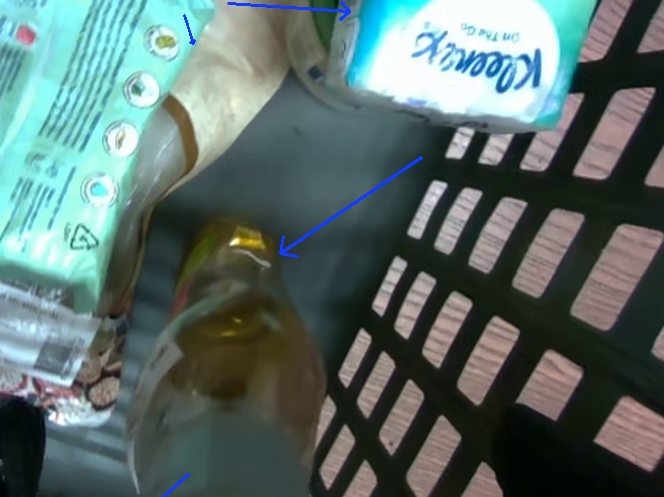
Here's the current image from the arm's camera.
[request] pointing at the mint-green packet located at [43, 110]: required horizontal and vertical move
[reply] 2.9 inches to the left / 1.8 inches up.
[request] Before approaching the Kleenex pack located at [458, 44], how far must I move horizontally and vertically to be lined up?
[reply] 1.7 inches to the right / 2.7 inches up.
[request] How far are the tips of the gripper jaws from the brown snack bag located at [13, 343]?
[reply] About 5.5 inches.
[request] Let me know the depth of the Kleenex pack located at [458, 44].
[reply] About 4.0 inches.
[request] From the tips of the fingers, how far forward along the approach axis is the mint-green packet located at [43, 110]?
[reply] About 3.7 inches.
